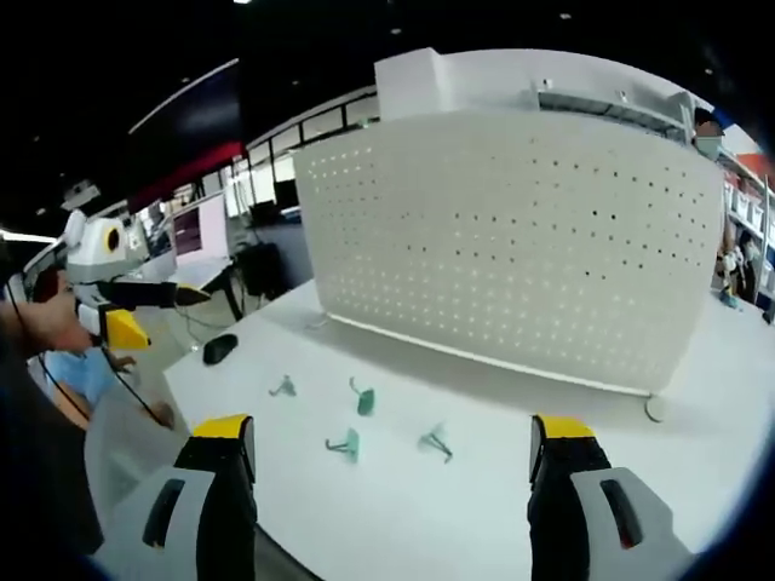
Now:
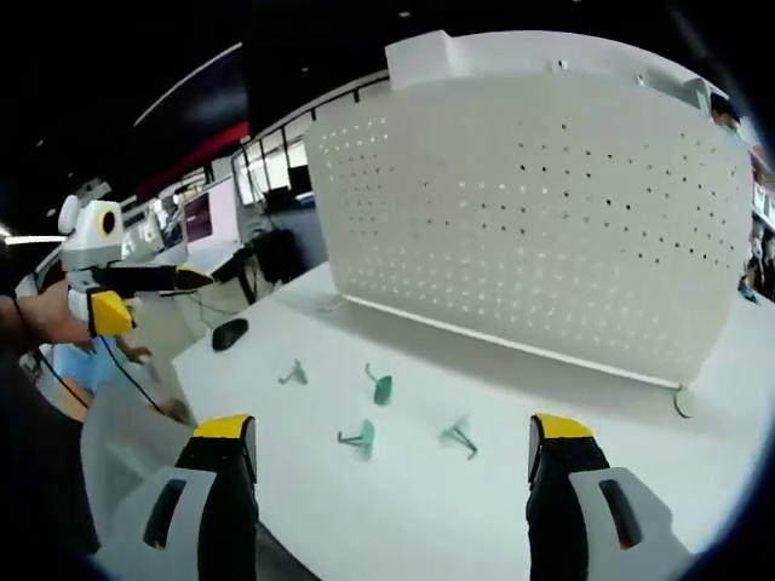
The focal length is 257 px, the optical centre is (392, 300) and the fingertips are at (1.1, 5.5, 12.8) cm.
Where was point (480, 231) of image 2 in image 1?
[458, 256]
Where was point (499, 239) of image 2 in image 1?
[475, 262]
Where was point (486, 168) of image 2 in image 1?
[466, 198]
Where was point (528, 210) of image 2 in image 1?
[504, 235]
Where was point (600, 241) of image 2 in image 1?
[566, 265]
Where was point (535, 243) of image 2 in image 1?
[507, 267]
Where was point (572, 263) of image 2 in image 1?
[538, 286]
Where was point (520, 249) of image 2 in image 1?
[492, 273]
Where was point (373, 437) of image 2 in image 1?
[358, 444]
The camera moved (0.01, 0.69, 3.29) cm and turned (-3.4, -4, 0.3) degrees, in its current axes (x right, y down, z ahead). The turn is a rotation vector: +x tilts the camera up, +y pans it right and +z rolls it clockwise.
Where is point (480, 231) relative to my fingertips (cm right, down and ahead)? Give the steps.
In image 1: (458, 256)
Lens distortion: small
Without the rotation = (458, 256) rotated by (3.4, 4, -0.3) degrees = (478, 239)
Parallax in y = 239 − 231 = 8 px, too small to triangulate
Estimated depth ≈ 30.4 cm
Right of the camera ≈ 11.1 cm
Down from the camera ≈ -8.7 cm
From the fingertips = (right, down, depth) − fingertips = (11.1, -8.7, 30.4) − (1.1, 5.5, 12.8) = (10.0, -14.2, 17.6) cm
Between the fingers? no
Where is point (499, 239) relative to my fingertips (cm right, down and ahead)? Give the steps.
In image 1: (475, 262)
Lens distortion: small
Without the rotation = (475, 262) rotated by (3.4, 4, -0.3) degrees = (496, 245)
Parallax in y = 245 − 239 = 6 px, too small to triangulate
Estimated depth ≈ 29.3 cm
Right of the camera ≈ 13.3 cm
Down from the camera ≈ -7.6 cm
From the fingertips = (right, down, depth) − fingertips = (13.3, -7.6, 29.3) − (1.1, 5.5, 12.8) = (12.2, -13.1, 16.5) cm
Between the fingers? no
